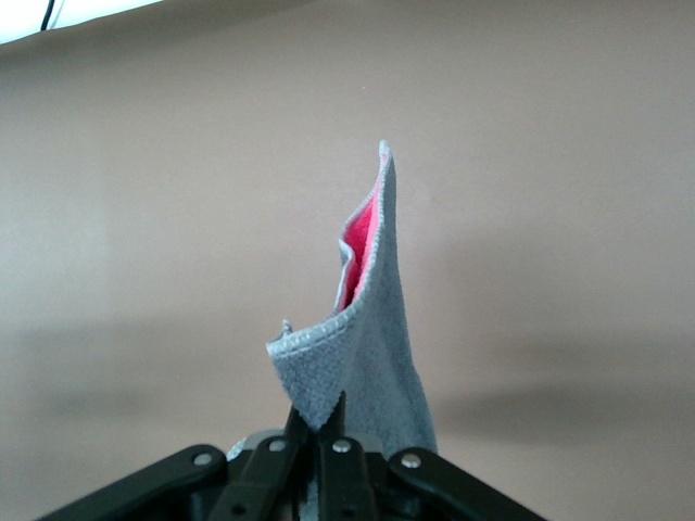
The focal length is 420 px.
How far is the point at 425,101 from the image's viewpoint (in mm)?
469

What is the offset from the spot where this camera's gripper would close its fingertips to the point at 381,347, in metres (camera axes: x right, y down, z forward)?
(0.024, -0.023, 0.017)

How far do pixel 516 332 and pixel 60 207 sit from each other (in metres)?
0.644

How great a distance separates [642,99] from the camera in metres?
0.412

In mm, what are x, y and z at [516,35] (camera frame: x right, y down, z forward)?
(176, -241, 442)

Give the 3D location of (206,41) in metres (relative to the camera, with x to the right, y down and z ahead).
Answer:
(-0.187, -0.287, 0.542)

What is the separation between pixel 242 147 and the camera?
20.88 inches

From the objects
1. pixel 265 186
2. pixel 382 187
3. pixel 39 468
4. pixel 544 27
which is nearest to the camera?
pixel 382 187

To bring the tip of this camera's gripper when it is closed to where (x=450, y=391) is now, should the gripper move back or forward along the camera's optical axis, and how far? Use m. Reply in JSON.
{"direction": "forward", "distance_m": 0.301}

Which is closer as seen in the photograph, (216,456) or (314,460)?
(216,456)

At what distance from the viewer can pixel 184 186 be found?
1.816 ft

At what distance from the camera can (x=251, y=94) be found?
1.726ft

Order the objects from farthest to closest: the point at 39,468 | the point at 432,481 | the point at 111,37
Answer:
the point at 39,468 → the point at 111,37 → the point at 432,481

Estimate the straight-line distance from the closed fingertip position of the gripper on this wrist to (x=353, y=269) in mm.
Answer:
61

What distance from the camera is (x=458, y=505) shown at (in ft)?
0.304

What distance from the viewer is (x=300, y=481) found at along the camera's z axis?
0.413ft

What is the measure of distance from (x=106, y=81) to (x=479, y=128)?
0.512 metres

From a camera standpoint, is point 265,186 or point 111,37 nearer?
point 265,186

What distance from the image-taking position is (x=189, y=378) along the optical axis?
1.818ft

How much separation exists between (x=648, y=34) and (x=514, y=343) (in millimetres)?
335

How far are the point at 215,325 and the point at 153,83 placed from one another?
1.109 feet

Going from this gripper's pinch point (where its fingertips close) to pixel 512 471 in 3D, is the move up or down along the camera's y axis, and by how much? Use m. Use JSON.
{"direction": "down", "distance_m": 0.166}

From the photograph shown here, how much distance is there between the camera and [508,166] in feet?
1.465

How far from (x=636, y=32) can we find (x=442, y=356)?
383 mm

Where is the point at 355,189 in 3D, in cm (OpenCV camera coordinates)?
(0.6, -8.5, 49.2)

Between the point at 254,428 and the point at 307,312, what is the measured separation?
166 millimetres

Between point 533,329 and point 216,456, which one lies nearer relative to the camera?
point 216,456
